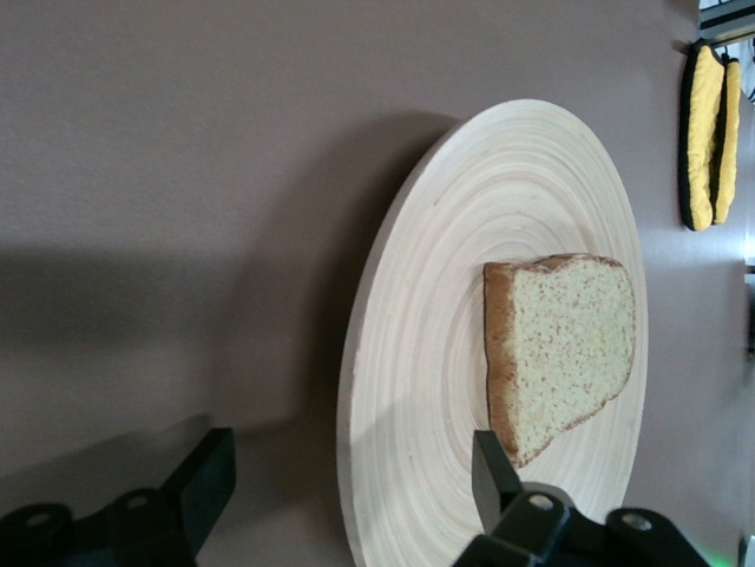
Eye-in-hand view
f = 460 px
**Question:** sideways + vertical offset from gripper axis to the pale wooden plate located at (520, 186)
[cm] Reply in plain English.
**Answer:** The sideways and vertical offset from the gripper's axis to the pale wooden plate located at (520, 186) is 9.0 cm to the right and 11.2 cm up.

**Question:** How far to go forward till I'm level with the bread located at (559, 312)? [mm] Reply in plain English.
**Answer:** The bread located at (559, 312) lies ahead of the gripper tips, along the gripper axis, by 121 mm.

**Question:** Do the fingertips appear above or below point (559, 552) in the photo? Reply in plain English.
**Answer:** In the photo, the fingertips are above point (559, 552).

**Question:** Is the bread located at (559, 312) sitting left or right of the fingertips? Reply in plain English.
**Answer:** To grasp the bread located at (559, 312), the jaws have to slide right.

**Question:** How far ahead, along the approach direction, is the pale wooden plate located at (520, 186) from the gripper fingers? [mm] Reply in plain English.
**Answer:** The approach depth from the fingertips to the pale wooden plate located at (520, 186) is about 108 mm.

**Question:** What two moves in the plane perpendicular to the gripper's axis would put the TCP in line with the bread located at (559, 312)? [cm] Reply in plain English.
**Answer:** To line the gripper up with the bread located at (559, 312) in its own frame, it should move 12.0 cm to the right and 3.7 cm up.

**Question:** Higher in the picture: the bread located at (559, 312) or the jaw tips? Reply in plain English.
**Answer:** In the picture, the bread located at (559, 312) appears higher than the jaw tips.

